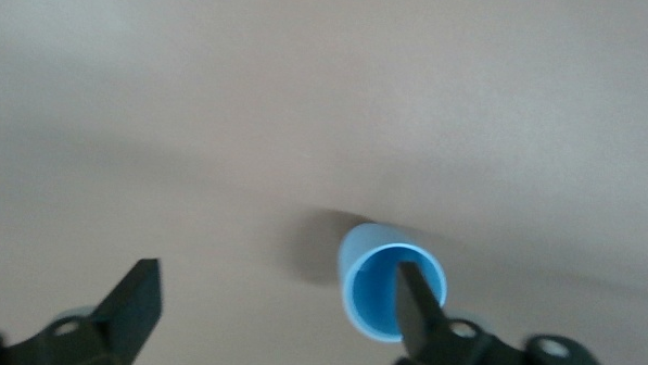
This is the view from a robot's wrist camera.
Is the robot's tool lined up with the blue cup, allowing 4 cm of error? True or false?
false

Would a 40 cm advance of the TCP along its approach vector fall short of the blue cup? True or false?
false

